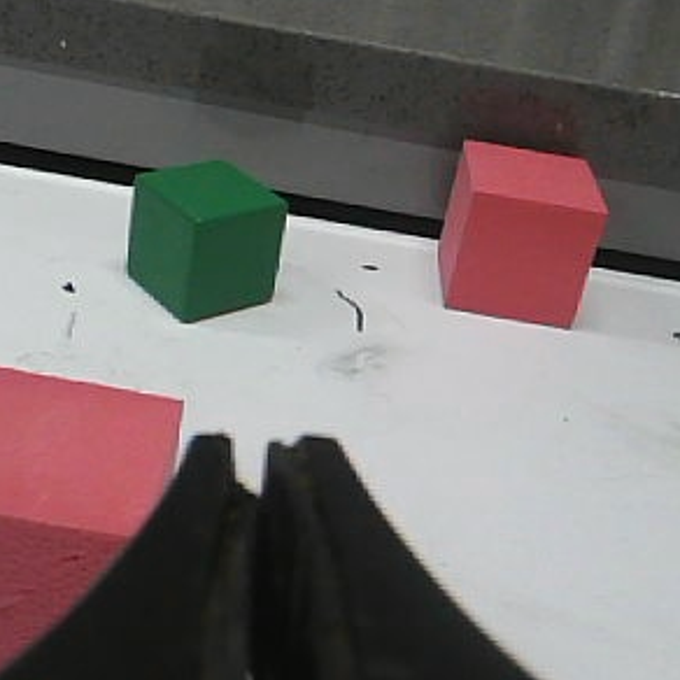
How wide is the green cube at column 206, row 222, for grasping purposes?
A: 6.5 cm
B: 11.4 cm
A
